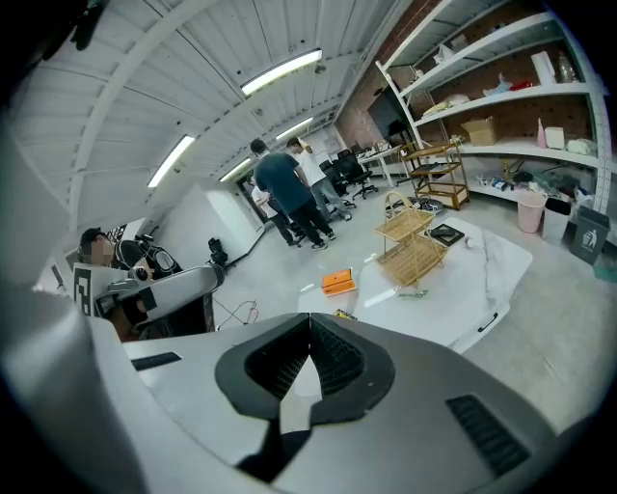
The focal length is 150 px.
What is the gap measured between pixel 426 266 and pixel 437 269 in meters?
0.046

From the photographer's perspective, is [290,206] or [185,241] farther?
[185,241]

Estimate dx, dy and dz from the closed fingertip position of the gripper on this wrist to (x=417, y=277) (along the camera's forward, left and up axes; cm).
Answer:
(34.8, -39.6, -7.5)

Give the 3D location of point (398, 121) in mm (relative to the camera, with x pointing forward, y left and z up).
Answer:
(1716, -1400, 1940)

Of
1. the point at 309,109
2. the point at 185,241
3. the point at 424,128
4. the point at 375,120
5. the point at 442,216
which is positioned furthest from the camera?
the point at 185,241

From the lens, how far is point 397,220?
1.827 feet

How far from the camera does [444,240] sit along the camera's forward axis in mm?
534

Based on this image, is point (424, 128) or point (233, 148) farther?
point (233, 148)

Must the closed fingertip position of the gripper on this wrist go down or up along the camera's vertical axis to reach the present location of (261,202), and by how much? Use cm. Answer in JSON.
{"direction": "up", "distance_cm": 74.0}

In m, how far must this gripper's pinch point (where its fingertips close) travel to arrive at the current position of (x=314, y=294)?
0.680

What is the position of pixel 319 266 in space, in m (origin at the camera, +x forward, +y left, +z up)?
(1.802, -0.106, -0.308)

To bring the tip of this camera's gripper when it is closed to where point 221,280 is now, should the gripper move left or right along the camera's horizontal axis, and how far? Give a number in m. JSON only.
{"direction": "left", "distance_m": 0.082}

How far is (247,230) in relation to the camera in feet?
16.551

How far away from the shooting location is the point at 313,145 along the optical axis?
495.9cm

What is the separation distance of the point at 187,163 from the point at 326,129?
4.827m

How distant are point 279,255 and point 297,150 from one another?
78.24 inches

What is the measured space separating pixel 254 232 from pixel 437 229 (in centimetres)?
561.2

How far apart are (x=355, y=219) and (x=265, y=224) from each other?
15.293 ft

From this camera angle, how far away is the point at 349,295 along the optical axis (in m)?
0.624

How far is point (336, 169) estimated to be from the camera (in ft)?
9.658

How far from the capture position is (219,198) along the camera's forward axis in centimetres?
425.8

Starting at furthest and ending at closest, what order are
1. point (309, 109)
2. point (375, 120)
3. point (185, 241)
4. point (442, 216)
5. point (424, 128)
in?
point (185, 241) > point (309, 109) > point (375, 120) > point (424, 128) > point (442, 216)

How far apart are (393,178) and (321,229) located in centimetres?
252.2

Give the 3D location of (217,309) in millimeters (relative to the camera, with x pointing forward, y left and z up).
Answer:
(2181, 1657, -1185)

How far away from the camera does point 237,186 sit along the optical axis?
17.809 feet

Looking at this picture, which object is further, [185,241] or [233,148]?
[185,241]

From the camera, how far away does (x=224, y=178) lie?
155.98 inches
